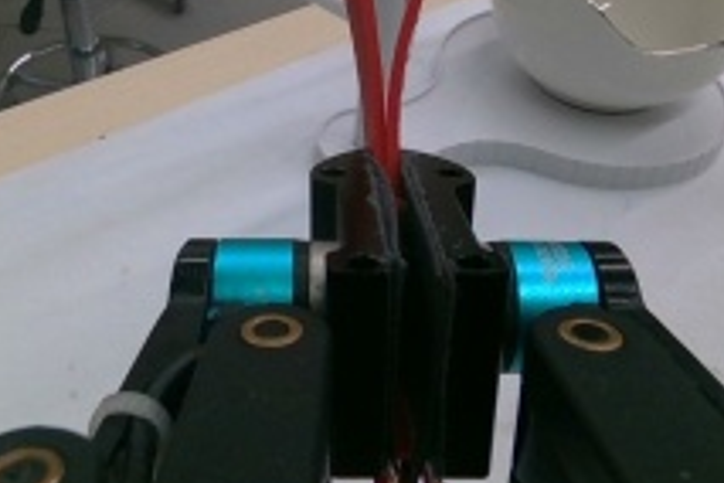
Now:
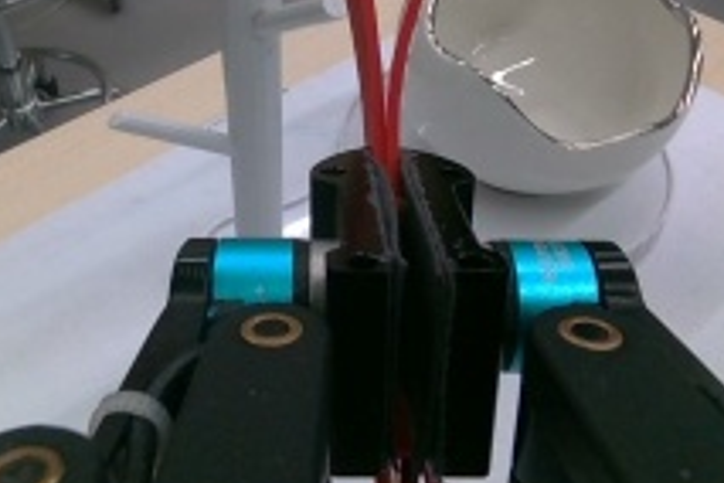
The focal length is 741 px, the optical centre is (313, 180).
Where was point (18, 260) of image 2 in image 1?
[162, 134]
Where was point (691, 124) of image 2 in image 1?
out of view
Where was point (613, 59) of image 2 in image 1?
[683, 1]
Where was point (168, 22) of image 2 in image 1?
[228, 25]
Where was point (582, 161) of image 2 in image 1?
[658, 67]
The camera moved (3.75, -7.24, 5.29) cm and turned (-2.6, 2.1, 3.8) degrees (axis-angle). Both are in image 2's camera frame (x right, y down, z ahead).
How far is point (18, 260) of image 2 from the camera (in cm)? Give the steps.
Same point in image 1: (162, 134)
Lens distortion: small
With the camera's turn undone = (162, 134) rotated by (2.6, -2.1, -3.8) degrees = (129, 111)
Disparity in y = 111 − 260 = -149 px
Pixels from centre = 111 − 180 = -69 px
Depth = (focal length × move down − pixels from centre × move ahead) / disparity = (741 × (-7.24) − (-69) × 5.29) / (-149) = (-5364.84 − (-365.01)) / (-149) = -4999.83 / (-149) = 33.6 cm
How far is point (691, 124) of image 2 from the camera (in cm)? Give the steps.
Same point in image 1: out of view, so can't triangulate
Depth by eye ≈ 41.6 cm
